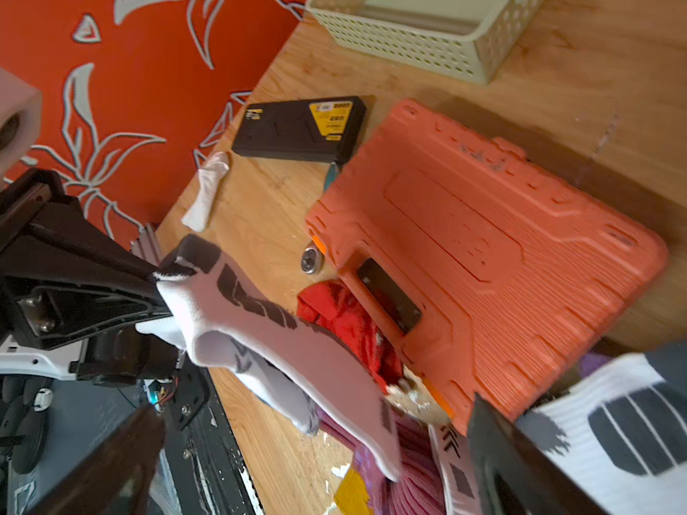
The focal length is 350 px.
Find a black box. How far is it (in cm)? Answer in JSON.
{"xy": [302, 127], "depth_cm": 52.4}
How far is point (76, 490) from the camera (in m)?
0.066
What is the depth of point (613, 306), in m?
0.232
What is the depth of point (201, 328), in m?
0.159
